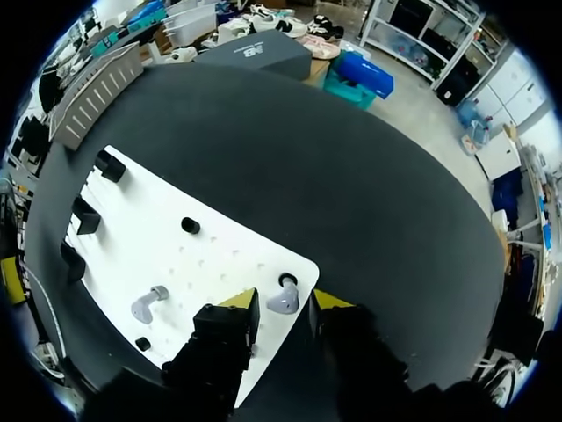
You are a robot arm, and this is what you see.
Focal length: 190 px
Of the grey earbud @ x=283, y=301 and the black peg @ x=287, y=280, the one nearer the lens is the grey earbud.
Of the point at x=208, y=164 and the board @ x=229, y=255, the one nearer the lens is the board @ x=229, y=255.
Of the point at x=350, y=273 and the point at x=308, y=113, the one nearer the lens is the point at x=350, y=273.
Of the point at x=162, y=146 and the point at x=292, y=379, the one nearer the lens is the point at x=292, y=379.
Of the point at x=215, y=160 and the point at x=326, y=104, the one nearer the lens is the point at x=215, y=160.
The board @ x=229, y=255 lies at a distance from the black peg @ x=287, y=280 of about 4.5 cm.
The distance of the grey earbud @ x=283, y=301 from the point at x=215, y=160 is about 12.9 cm.
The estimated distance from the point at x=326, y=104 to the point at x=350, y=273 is 17.7 cm.
